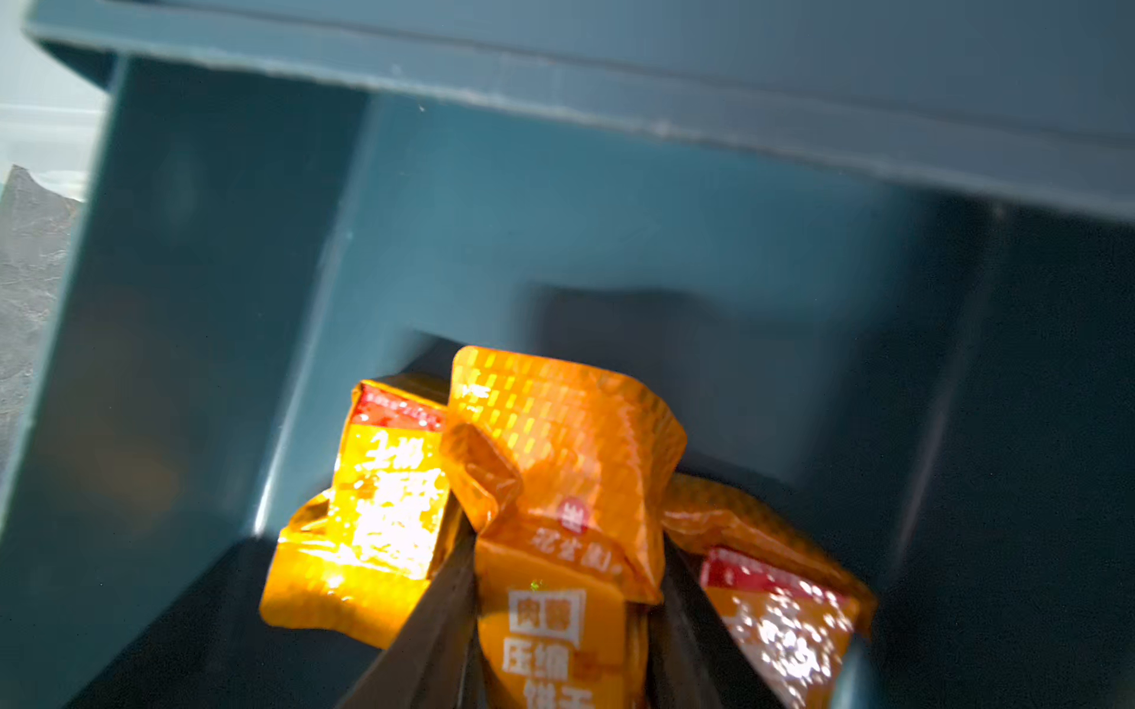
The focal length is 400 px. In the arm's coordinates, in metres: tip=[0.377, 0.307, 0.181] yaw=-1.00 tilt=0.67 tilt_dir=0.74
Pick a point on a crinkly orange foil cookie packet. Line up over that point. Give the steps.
Crinkly orange foil cookie packet: at (553, 465)
Spot straight below the gripper: (561, 569)
Offset right in the image ≈ 0.001 m
Offset up in the image ≈ 0.024 m
Image right, in the arm's axes = (cos(yaw), sin(yaw)) = (cos(-1.00), sin(-1.00)) = (0.540, -0.841)
Image up, in the arm's axes = (-sin(yaw), cos(yaw)) = (0.841, 0.540)
Move = offset right * image right + offset up * image up = 0.001 * (0.540, -0.841) + 0.024 * (0.841, 0.540) = (0.021, 0.012) m
Goal = tip + move = (0.377, 0.307) + (0.021, 0.012) = (0.398, 0.319) m
Length of the move = sqrt(0.021^2 + 0.012^2) = 0.024 m
Lined up already (within 0.02 m)? 0.024 >= 0.02, so no
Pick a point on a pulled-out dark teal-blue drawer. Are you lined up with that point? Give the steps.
Pulled-out dark teal-blue drawer: at (183, 305)
Spot straight below the gripper: (561, 569)
Offset right in the image ≈ -0.090 m
Offset up in the image ≈ 0.056 m
Image right, in the arm's axes = (cos(yaw), sin(yaw)) = (cos(-1.00), sin(-1.00)) = (0.540, -0.841)
Image up, in the arm's axes = (-sin(yaw), cos(yaw)) = (0.841, 0.540)
Move = offset right * image right + offset up * image up = -0.090 * (0.540, -0.841) + 0.056 * (0.841, 0.540) = (-0.002, 0.106) m
Goal = tip + move = (0.377, 0.307) + (-0.002, 0.106) = (0.375, 0.413) m
Length of the move = sqrt((-0.002)^2 + 0.106^2) = 0.106 m
Lined up (within 0.02 m)? 0.106 >= 0.02, so no
